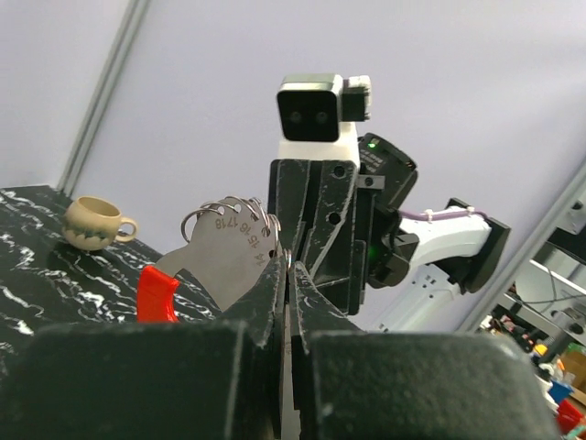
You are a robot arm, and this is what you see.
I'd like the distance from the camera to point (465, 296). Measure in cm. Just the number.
81.8
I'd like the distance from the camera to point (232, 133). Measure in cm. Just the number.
83.5
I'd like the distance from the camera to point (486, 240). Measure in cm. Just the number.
50.2
